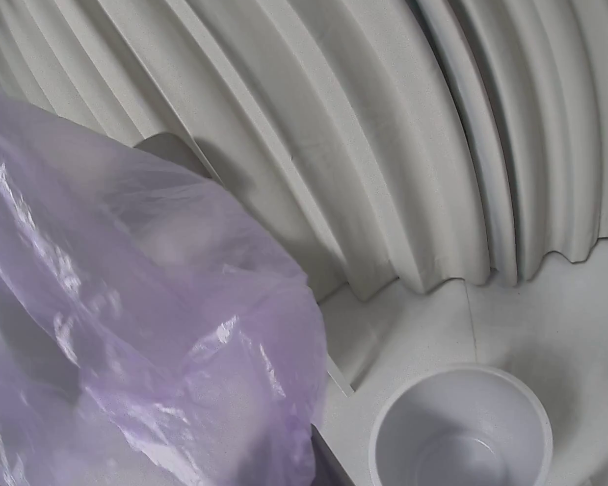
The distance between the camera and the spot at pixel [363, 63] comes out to 51.7 cm.
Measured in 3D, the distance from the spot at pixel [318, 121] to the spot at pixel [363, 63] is 18.9 cm.
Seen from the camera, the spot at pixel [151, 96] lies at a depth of 71.5 cm.
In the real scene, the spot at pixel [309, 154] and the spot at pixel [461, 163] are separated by 36.8 cm, point to point.
